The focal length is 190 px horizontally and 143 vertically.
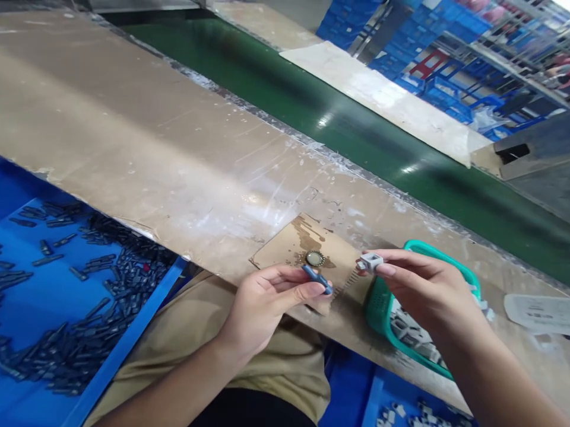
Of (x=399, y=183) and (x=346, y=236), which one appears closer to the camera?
(x=346, y=236)

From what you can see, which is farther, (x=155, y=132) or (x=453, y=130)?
(x=453, y=130)

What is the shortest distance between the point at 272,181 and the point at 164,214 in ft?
0.661

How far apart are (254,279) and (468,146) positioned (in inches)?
43.70

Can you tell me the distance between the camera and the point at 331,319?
0.936 feet

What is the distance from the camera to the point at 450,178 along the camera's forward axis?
65.5cm

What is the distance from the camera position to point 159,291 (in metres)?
0.286

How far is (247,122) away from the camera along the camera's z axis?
0.405 metres

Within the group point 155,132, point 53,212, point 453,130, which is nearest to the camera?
point 155,132

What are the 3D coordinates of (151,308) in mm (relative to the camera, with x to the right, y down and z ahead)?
(-214, 202, 272)

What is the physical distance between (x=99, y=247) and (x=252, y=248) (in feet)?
1.191

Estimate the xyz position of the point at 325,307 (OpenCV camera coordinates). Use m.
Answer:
(0.054, 0.174, 0.276)

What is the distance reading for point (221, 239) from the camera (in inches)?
10.58

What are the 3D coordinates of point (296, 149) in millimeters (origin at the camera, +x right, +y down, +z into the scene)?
(23, -191, 430)

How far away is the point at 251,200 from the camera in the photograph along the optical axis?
321 millimetres

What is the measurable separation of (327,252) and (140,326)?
13.05 inches

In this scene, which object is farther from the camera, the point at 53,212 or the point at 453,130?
the point at 453,130

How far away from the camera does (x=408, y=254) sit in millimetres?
225

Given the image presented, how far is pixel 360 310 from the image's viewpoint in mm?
314

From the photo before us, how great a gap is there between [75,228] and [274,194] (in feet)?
1.464

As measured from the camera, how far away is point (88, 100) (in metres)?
0.274

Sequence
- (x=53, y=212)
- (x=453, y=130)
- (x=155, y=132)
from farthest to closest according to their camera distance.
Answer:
(x=453, y=130), (x=53, y=212), (x=155, y=132)

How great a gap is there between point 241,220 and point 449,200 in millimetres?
585
